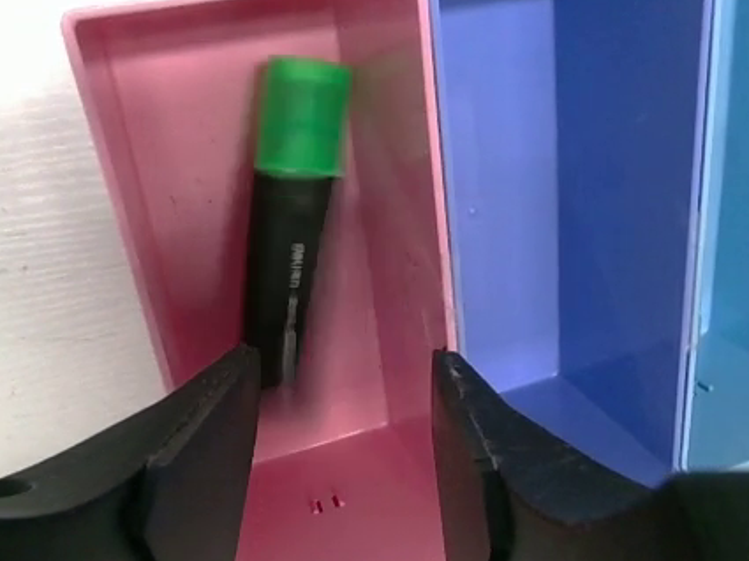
lateral correction for the small square blue plastic bin seen at (575, 46): Right
tool tip to the pink bin seen at (339, 535): 3.7 inches
